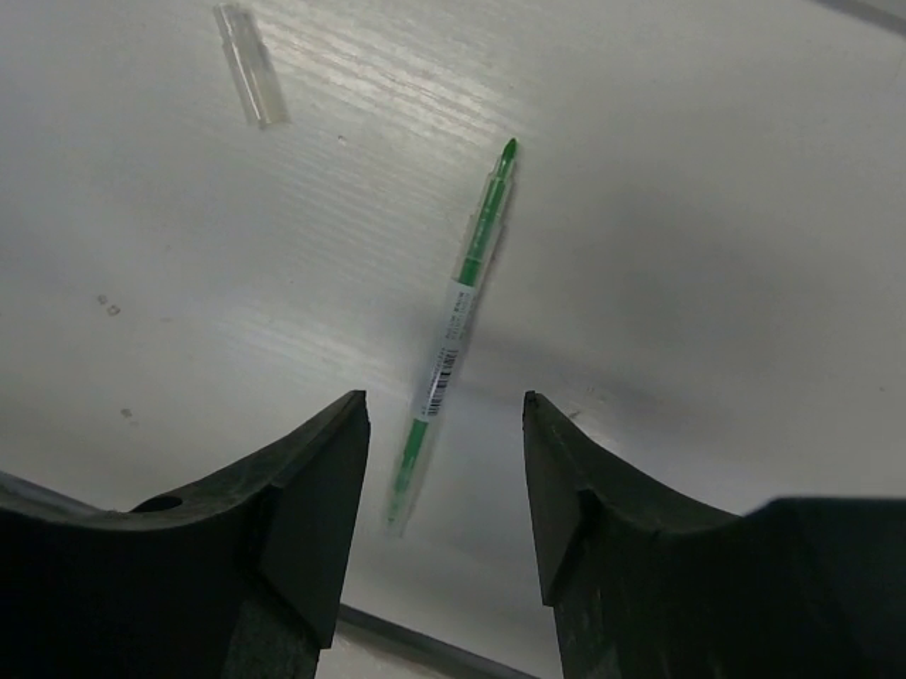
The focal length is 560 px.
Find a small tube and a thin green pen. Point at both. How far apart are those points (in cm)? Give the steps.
Small tube: pixel (249, 62), depth ≈ 16.5 cm
Thin green pen: pixel (466, 292), depth ≈ 17.9 cm
Offset across the image ≈ 9.4 cm
Depth offset = 17.9 - 16.5 = 1.4 cm
Total distance = √(offset across the image² + depth offset²) = √(9.4² + 1.4²) = 9.5 cm
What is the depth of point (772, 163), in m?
0.161
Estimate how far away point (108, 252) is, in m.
0.185
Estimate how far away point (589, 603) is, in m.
0.067
